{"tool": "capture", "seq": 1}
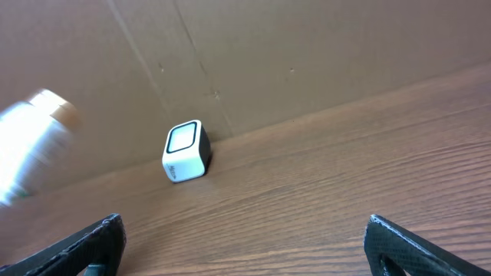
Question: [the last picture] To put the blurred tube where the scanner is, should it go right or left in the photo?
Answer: right

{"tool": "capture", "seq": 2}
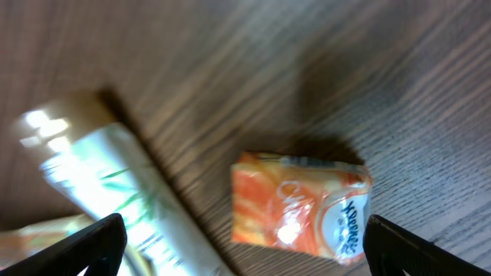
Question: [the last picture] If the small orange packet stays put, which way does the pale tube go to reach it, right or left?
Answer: right

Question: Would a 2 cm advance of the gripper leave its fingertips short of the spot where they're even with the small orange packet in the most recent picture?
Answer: Yes

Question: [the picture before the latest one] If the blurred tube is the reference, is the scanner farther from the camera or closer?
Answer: farther

